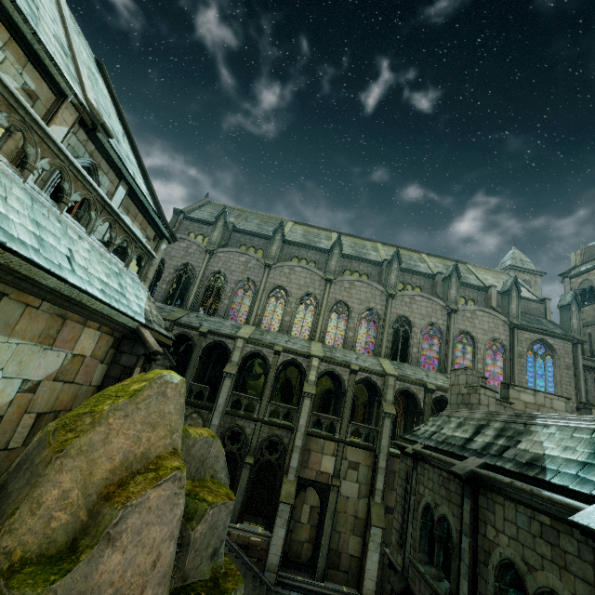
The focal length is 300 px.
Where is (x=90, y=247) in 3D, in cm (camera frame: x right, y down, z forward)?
(-498, -120, 717)

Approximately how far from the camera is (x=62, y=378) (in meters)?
6.42

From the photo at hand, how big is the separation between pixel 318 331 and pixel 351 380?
18.3 feet

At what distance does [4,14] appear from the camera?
650cm

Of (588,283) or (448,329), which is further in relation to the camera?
(588,283)

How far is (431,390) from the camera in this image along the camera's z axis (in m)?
22.6

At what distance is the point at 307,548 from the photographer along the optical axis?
1927cm

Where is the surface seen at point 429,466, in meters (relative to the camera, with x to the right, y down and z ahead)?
(4.75, 6.05, 10.66)

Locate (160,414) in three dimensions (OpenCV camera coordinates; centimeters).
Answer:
(-278, 237, 603)

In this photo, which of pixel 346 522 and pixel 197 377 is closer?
pixel 346 522

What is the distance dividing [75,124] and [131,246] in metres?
3.80

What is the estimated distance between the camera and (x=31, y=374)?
559cm

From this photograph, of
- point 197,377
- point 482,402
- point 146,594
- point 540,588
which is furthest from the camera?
point 197,377

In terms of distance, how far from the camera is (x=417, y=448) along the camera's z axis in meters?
11.4

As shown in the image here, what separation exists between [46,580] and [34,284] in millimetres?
4107

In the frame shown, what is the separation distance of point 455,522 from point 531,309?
3183 centimetres

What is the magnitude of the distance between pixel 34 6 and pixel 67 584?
1277cm

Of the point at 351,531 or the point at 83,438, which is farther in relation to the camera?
the point at 351,531

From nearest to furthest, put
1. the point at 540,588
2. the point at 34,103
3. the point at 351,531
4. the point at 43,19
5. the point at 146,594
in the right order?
the point at 146,594 < the point at 540,588 < the point at 34,103 < the point at 43,19 < the point at 351,531

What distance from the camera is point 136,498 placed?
4.66 m

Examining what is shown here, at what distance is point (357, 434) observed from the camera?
39438 millimetres

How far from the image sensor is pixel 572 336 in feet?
92.5

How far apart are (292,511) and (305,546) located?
2135mm
